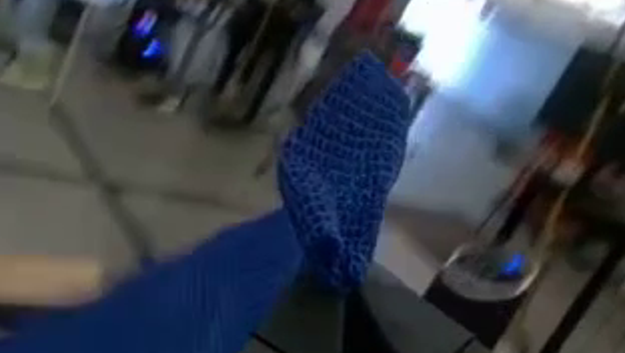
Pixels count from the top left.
Operator: Does the gap between the lens and the spot at (281, 71) exceed 4 m?
[1] No
[2] Yes
Robot: [2] Yes
Operator: the depth at the spot at (281, 97)?
[1] 9.11 m
[2] 5.02 m
[3] 2.77 m
Robot: [2] 5.02 m
Operator: Estimate how far from the lens the spot at (103, 215) is.
[1] 0.60 m
[2] 2.86 m
[3] 1.70 m
[4] 1.01 m
Robot: [2] 2.86 m
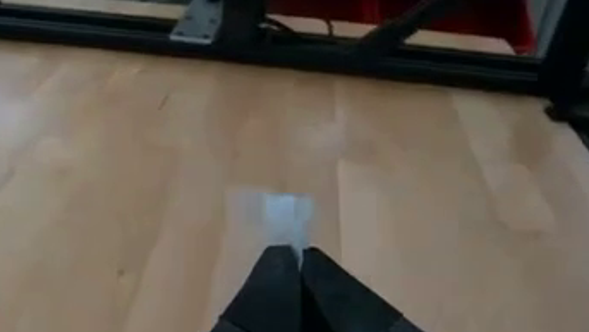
Operator: Does the gap between the lens and the spot at (368, 195) exceed 0.6 m?
[1] No
[2] Yes
Robot: [1] No
Operator: the depth at the spot at (416, 289)?
[1] 0.38 m
[2] 0.20 m
Robot: [1] 0.38 m
Operator: Estimate how far from the lens the spot at (33, 157) is.
[1] 0.22 m
[2] 0.45 m
Robot: [2] 0.45 m
